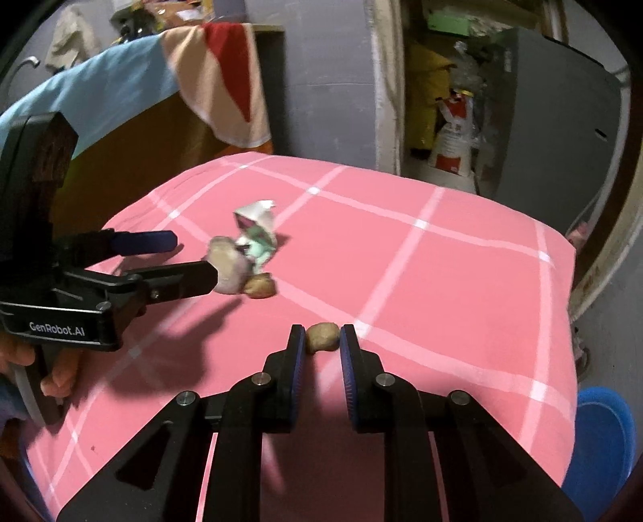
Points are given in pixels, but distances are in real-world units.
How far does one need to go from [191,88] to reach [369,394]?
0.444m

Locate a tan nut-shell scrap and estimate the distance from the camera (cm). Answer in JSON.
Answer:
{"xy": [322, 336], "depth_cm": 12.0}

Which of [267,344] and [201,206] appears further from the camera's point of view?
[201,206]

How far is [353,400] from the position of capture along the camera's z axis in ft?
0.233

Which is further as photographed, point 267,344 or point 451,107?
point 451,107

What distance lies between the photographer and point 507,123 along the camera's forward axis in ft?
1.832

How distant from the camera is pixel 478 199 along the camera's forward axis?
197 millimetres

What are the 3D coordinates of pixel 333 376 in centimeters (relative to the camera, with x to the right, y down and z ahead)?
(0.7, 5.3, 11.3)

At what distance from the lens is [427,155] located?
1.289m

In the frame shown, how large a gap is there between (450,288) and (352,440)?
10.3cm

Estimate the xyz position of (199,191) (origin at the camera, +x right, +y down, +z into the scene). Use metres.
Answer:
(-0.132, -0.084, 0.241)

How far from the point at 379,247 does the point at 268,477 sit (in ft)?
0.514

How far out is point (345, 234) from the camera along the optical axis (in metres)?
0.186

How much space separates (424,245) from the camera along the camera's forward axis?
16.7 cm

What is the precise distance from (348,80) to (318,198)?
404 millimetres

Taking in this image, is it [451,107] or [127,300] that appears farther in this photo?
[451,107]

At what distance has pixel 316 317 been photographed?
140mm

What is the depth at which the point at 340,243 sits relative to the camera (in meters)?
0.180
